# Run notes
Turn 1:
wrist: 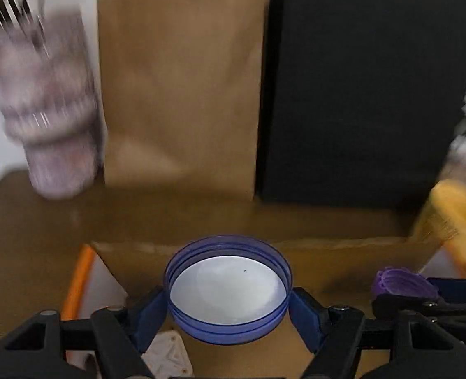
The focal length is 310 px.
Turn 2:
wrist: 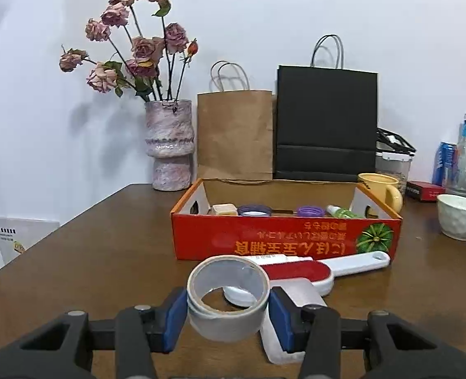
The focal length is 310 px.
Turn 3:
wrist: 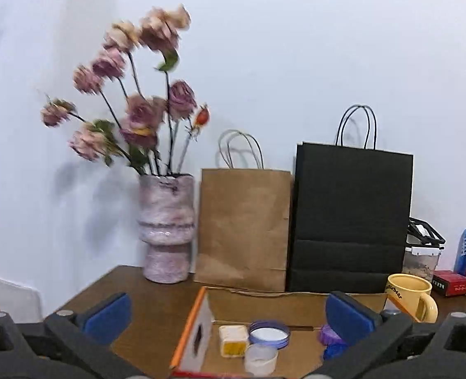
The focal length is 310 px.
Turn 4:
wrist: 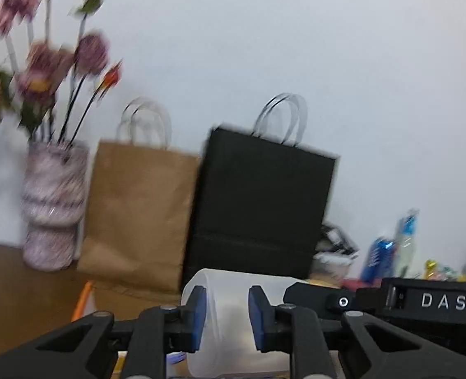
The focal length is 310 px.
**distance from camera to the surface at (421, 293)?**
4.1 in

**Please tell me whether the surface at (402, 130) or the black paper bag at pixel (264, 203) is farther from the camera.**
The surface at (402, 130)

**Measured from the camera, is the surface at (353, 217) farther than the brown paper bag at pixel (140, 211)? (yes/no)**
Yes

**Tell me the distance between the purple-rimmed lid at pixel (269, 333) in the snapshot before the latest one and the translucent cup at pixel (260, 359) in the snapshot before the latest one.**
3.6 in

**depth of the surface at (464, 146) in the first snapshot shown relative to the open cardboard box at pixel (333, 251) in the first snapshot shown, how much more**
3.8 in

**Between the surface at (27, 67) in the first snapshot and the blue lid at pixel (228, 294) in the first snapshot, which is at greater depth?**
The surface at (27, 67) in the first snapshot

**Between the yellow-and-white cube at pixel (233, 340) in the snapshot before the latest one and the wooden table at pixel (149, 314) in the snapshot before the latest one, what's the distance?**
7.5 in

